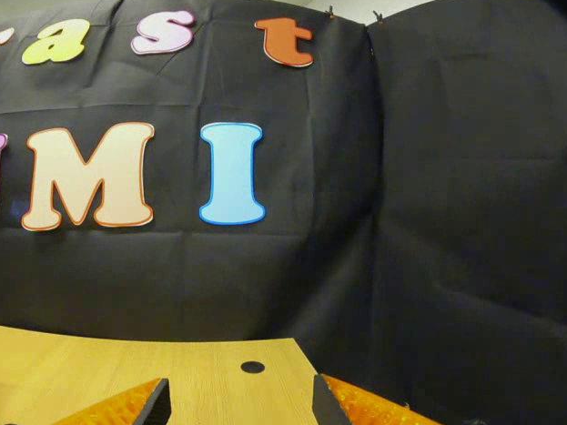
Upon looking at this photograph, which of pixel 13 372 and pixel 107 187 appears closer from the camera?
pixel 13 372

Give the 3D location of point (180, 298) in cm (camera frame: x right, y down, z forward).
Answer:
(-25.3, 23.9, 65.9)

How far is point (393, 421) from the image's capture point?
85 mm

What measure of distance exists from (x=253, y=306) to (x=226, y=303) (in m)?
0.074

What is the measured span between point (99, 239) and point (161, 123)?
36.6 centimetres

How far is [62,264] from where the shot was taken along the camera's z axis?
0.561m

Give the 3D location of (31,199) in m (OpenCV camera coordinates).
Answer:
(-0.627, -0.066, 0.534)

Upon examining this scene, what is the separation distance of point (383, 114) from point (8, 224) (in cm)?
112.8

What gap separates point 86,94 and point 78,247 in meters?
0.475

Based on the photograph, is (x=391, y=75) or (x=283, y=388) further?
(x=391, y=75)

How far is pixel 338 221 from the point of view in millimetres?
783

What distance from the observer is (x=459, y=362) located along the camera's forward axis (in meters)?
0.500

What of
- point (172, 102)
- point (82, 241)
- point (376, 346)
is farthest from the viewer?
point (376, 346)

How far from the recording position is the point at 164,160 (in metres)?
0.660

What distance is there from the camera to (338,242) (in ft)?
2.622

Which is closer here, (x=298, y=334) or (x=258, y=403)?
(x=258, y=403)

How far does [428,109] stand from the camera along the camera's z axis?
2.197 ft

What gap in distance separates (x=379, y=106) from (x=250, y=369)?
907 millimetres

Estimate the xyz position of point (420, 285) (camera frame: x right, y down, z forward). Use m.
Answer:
(0.355, 0.194, 0.660)

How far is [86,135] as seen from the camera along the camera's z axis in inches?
23.53

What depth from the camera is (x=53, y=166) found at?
56.0 centimetres

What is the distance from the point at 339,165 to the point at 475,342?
614mm

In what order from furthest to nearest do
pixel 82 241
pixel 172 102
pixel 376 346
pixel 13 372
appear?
1. pixel 376 346
2. pixel 172 102
3. pixel 82 241
4. pixel 13 372
